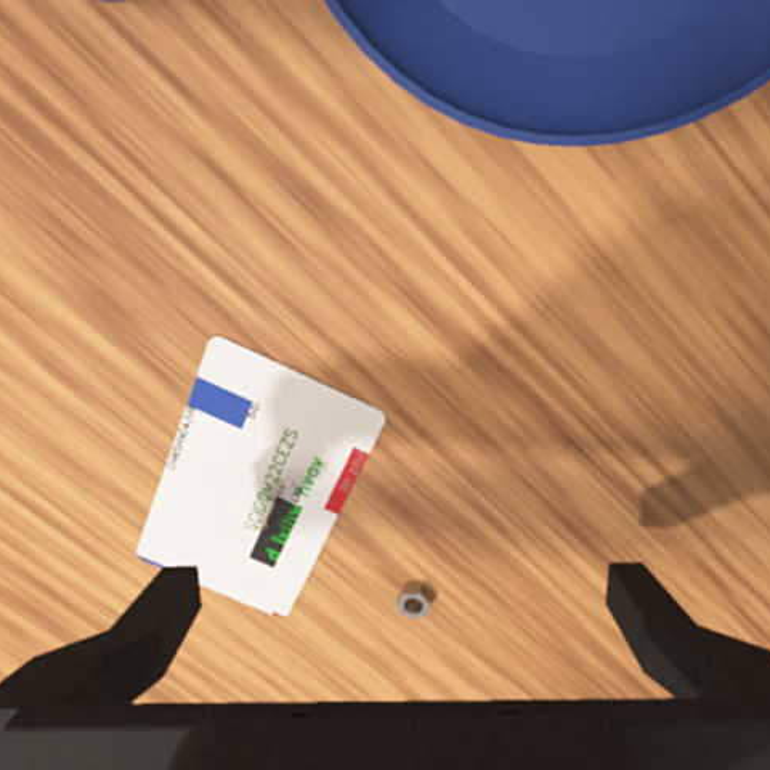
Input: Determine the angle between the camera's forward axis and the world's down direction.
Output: 23°
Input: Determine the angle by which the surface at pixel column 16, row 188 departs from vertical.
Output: 90°
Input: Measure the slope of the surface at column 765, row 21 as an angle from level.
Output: 22°
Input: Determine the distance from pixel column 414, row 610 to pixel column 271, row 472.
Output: 64 mm
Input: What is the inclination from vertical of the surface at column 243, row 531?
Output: 90°
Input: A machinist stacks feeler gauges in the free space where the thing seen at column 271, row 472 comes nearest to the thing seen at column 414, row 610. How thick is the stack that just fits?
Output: 29 mm
